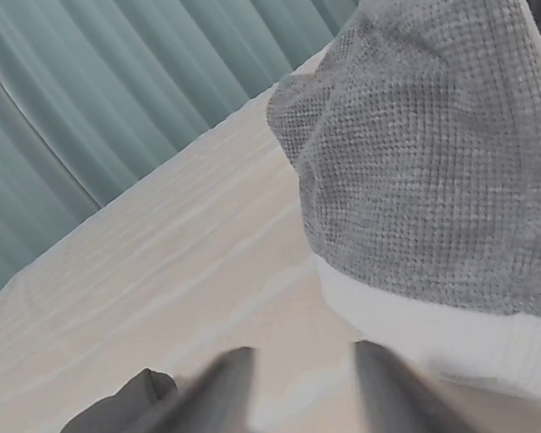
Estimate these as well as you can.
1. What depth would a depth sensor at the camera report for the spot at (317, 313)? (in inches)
7.0 inches
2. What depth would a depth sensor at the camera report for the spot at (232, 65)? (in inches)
50.7 inches
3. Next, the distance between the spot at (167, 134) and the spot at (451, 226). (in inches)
55.0 inches
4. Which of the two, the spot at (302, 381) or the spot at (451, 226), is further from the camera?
The spot at (302, 381)
